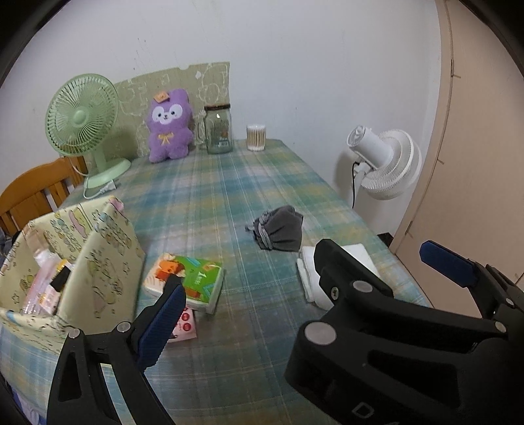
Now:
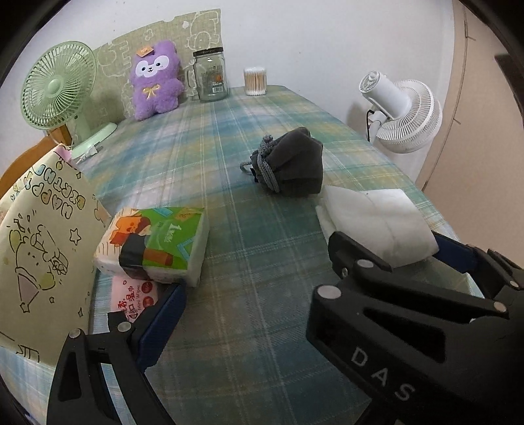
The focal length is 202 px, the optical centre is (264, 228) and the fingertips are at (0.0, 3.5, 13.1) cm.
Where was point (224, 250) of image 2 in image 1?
[235, 286]
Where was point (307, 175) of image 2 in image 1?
[291, 238]
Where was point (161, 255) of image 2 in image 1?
[192, 292]
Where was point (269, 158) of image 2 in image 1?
[266, 226]
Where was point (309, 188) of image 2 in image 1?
[292, 246]
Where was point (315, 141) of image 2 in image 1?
[297, 215]
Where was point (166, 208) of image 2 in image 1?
[195, 259]
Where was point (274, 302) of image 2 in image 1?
[267, 318]
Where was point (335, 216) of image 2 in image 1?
[308, 266]
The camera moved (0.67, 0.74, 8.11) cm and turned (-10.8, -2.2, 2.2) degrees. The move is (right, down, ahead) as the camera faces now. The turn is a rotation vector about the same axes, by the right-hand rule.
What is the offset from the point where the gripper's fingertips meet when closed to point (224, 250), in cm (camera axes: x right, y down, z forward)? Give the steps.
In image 1: (235, 286)
Lens distortion: small
Corrected for the turn = (235, 286) rotated by (10.8, 2.2, -2.2) degrees = (245, 247)
Shift in x = 245 - 224 = 21 px
Pixels from centre = 245 - 264 = -19 px
Depth = (focal length · move right - pixels from centre · move ahead) / shift = (202 · 0.67 - (-19) · 8.11) / 21 = (135.34 - (-154.09)) / 21 = 289.43 / 21 = 13.8 cm
Right of the camera = (x - centre x) · depth / focal length = (224 - 264) · 13.8 / 202 = -2.7 cm
Down from the camera = (y - centre y) · depth / focal length = (250 - 228) · 13.8 / 202 = 1.5 cm
From the fingertips = (right, down, depth) - fingertips = (-2.7, 1.5, 13.8) - (0.0, 3.5, 13.1) = (-2.7, -2.0, 0.7) cm
Would the fingertips close on that exact spot? maybe
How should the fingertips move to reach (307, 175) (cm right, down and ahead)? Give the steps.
In image 1: (291, 238)
Lens distortion: too large to triangulate
Estimated depth ≈ 15.1 cm
Right of the camera ≈ 3.4 cm
Down from the camera ≈ -4.2 cm
From the fingertips = (right, down, depth) - fingertips = (3.4, -4.2, 15.1) - (0.0, 3.5, 13.1) = (3.4, -7.7, 2.0) cm
Would the fingertips close on that exact spot? no
